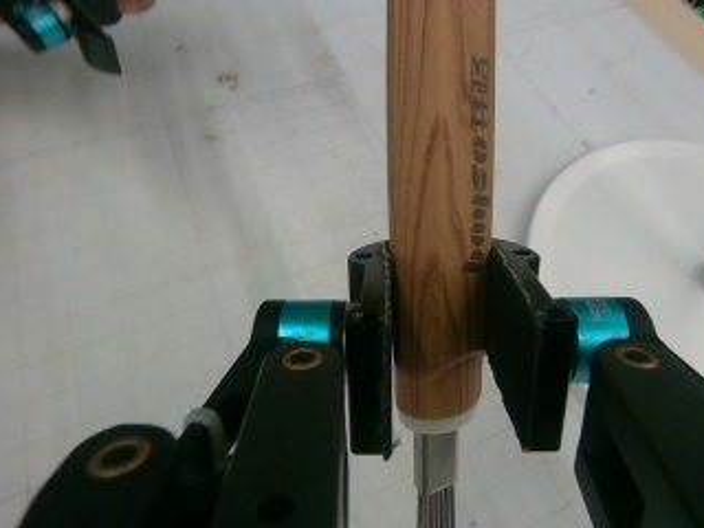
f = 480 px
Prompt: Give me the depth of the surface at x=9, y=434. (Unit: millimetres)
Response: about 228mm

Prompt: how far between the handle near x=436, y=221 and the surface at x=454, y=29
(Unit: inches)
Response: about 1.3in

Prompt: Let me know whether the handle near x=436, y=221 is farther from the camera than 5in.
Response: nope

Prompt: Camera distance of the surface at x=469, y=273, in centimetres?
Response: about 9.4cm

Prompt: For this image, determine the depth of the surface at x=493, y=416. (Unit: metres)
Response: about 0.222m

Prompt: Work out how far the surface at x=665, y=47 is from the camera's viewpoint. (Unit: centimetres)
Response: about 36.1cm

